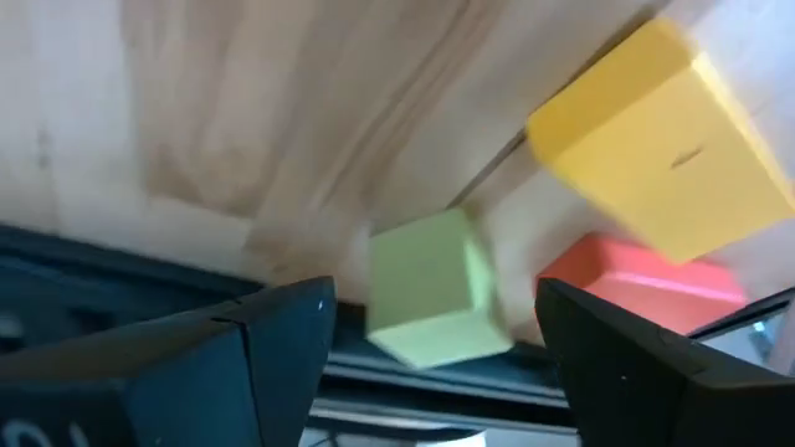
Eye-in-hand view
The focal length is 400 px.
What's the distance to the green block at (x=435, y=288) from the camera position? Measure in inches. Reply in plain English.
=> The green block at (x=435, y=288) lies at roughly 4.2 inches from the camera.
